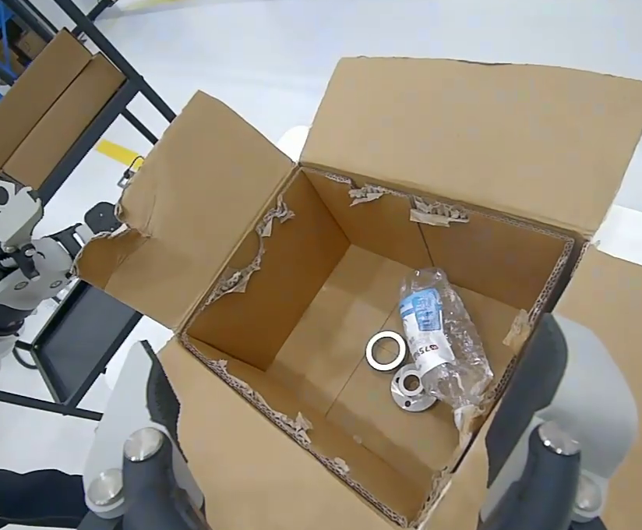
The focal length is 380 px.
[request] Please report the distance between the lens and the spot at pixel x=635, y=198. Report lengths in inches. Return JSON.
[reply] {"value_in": 37.8}
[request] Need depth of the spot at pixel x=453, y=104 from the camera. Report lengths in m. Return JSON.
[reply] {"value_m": 0.349}
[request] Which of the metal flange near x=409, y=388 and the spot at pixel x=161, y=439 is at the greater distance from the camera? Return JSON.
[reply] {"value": "metal flange near x=409, y=388"}
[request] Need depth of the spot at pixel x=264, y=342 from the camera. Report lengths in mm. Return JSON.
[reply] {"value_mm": 495}
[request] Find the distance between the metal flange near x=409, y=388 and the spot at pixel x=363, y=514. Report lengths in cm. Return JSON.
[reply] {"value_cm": 18.8}
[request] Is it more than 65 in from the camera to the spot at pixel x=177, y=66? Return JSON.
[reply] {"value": true}
